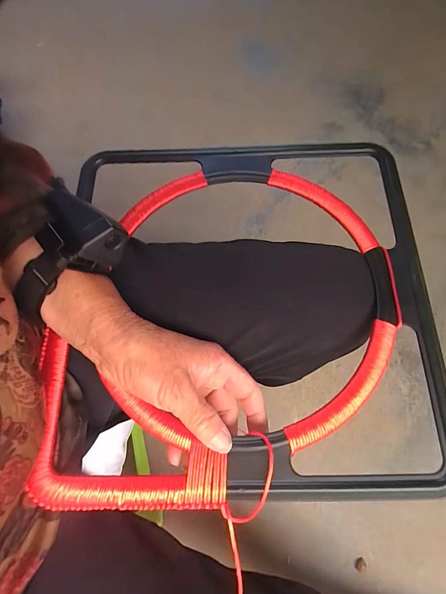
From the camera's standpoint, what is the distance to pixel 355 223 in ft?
0.99

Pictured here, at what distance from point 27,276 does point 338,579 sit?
719mm

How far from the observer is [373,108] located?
3.306 feet

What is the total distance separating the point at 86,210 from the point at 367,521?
73.0 centimetres

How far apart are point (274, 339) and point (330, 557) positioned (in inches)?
22.15

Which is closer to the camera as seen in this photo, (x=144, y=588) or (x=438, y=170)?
(x=144, y=588)

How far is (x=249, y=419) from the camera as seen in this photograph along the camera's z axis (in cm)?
26.7

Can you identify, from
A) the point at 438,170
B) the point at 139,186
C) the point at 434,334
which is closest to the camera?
the point at 434,334

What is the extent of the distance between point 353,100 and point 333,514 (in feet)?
3.95

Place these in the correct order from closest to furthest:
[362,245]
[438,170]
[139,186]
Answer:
[362,245], [139,186], [438,170]

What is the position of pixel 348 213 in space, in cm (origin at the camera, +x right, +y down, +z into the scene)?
(12.3, -8.2, 30.4)

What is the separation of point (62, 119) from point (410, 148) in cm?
152.4

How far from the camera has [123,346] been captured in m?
0.22

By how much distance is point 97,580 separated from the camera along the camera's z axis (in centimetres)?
29.6

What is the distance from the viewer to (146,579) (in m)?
0.32

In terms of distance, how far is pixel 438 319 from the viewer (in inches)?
28.89

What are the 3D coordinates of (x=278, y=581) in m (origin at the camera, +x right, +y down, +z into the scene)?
(0.079, 0.401, 0.444)

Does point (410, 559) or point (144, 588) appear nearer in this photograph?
point (144, 588)

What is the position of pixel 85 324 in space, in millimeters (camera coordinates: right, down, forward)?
(-100, 20, 235)

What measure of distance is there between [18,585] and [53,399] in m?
0.13

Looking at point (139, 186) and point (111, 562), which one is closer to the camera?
point (111, 562)

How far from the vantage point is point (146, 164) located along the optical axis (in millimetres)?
362

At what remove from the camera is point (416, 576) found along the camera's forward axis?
1.835ft
